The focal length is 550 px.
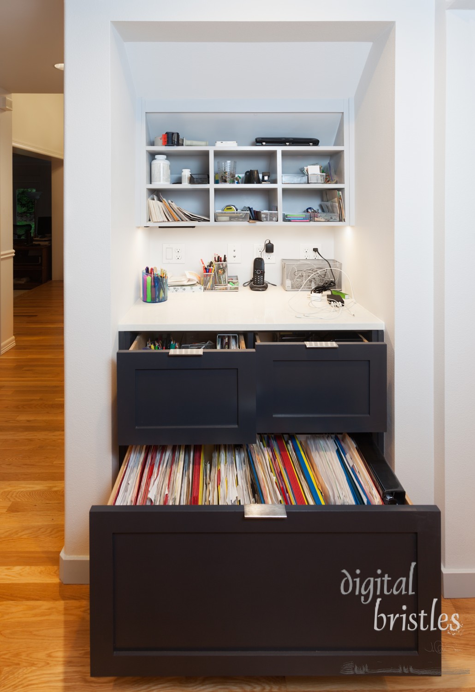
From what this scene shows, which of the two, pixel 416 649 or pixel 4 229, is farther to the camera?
pixel 4 229

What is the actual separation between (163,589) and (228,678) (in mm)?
404

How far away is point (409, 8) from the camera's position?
179 cm

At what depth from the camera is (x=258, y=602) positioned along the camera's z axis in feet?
4.50

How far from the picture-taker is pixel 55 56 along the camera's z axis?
3.45m

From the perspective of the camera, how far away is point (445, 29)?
172 centimetres

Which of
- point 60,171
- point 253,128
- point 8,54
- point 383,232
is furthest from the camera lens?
point 60,171

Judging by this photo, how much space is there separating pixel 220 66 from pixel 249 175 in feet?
1.61

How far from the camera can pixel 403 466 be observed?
6.25 ft

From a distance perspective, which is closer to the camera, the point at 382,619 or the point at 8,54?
the point at 382,619

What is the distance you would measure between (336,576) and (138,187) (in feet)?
5.69

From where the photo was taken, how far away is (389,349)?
6.24 feet

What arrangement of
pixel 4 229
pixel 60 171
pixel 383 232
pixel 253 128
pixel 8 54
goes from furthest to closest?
pixel 60 171
pixel 4 229
pixel 8 54
pixel 253 128
pixel 383 232

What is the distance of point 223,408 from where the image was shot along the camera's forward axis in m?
1.75

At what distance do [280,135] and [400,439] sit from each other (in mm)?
1503

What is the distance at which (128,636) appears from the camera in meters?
1.37

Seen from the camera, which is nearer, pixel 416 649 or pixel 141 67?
pixel 416 649

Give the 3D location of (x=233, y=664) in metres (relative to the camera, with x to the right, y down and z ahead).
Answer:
(-0.01, 0.80, 1.38)

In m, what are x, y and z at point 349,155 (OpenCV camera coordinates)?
(0.49, -0.83, 2.38)

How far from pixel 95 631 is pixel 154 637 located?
146 mm

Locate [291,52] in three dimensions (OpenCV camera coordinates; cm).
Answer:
(21, -115, 214)

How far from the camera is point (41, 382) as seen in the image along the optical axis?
4.38 m

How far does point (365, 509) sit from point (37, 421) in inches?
106
